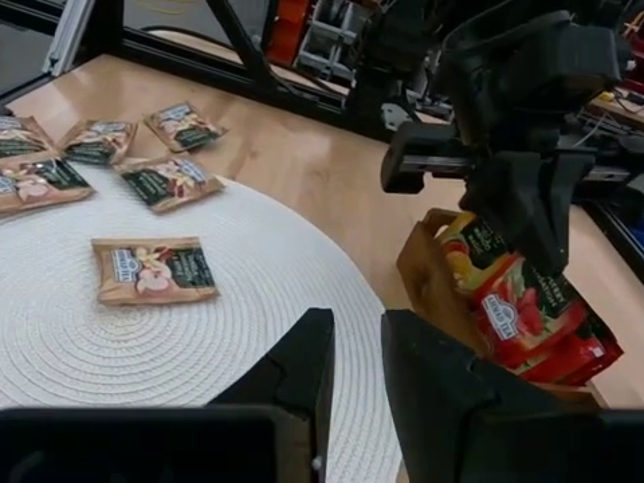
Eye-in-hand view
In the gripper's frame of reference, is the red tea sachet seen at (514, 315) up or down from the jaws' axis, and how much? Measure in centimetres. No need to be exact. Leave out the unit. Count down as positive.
9
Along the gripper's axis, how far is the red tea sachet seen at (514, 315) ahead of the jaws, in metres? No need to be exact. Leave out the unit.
0.15
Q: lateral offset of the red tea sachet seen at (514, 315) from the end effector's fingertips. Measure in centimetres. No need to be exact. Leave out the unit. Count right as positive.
12
